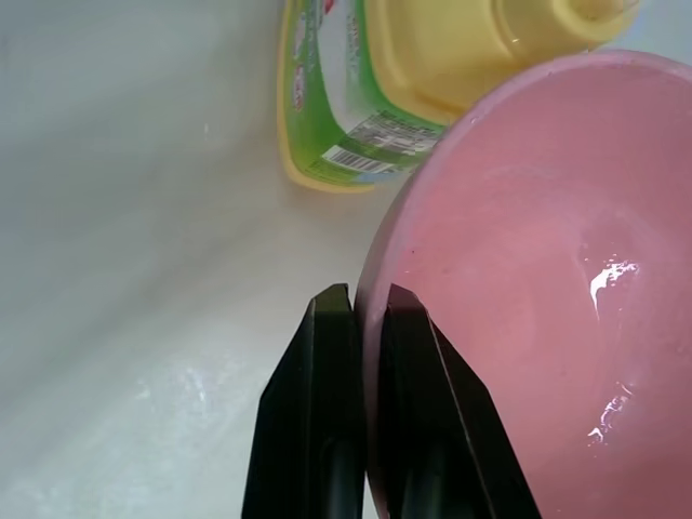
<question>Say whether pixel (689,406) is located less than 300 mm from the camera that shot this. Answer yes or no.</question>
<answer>Yes.</answer>
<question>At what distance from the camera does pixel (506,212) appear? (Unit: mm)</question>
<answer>It's 128 mm away.</answer>
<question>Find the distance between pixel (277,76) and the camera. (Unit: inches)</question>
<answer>Somewhere near 7.8 in.</answer>
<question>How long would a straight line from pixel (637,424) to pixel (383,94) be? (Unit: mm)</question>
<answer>I'd say 138 mm.</answer>
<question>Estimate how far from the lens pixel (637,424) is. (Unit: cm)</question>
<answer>Approximately 14.3 cm.</answer>
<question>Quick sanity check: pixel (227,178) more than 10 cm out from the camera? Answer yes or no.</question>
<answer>Yes.</answer>
